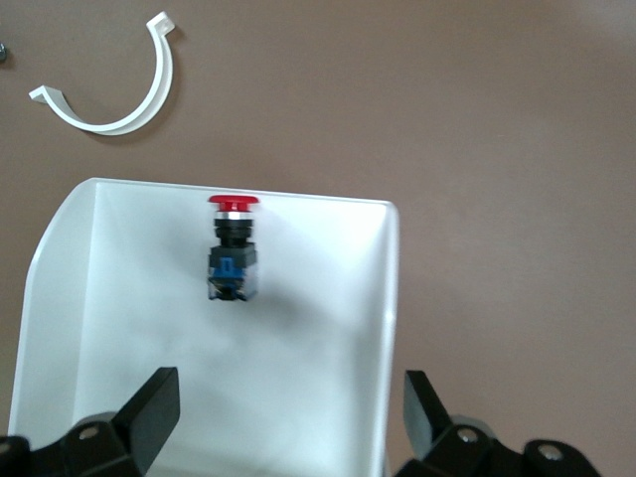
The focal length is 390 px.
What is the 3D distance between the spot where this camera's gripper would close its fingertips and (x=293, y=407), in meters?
0.160

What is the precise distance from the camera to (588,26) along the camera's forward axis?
16.41 inches

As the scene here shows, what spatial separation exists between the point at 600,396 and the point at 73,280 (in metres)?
0.543

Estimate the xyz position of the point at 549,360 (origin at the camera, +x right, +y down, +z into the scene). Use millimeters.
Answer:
(256, 135, 427)

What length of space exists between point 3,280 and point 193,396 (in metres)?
0.364

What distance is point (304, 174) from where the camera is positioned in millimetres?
453

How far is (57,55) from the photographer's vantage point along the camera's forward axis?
1.584 feet

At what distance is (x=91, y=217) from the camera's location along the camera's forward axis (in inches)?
12.79

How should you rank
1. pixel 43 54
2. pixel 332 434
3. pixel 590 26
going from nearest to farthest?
pixel 332 434 < pixel 590 26 < pixel 43 54

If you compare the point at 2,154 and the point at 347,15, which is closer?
the point at 347,15

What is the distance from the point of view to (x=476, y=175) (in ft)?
1.419

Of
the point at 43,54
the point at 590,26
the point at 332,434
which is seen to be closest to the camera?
the point at 332,434

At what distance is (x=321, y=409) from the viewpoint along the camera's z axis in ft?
0.994

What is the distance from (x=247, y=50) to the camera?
1.500 feet

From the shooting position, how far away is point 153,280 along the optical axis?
12.67 inches

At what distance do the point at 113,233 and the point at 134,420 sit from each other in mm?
251

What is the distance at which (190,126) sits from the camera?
1.530 feet

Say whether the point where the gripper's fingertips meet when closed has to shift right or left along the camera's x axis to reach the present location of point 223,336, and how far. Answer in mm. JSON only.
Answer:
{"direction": "left", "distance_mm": 69}

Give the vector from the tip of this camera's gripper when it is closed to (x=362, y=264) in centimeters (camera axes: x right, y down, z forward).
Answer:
(4.4, -4.0, 14.2)

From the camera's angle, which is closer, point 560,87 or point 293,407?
point 293,407

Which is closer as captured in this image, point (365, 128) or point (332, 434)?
point (332, 434)

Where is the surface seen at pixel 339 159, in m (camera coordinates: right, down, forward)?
(0.022, -0.094, 0.448)

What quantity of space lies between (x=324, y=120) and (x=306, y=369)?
28.2 cm

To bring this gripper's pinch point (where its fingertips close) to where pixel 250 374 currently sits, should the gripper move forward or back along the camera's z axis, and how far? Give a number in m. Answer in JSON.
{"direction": "forward", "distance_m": 0.146}

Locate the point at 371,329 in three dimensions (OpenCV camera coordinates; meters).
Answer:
(0.039, 0.069, 0.297)

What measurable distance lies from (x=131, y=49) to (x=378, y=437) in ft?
1.667

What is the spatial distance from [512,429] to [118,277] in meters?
0.444
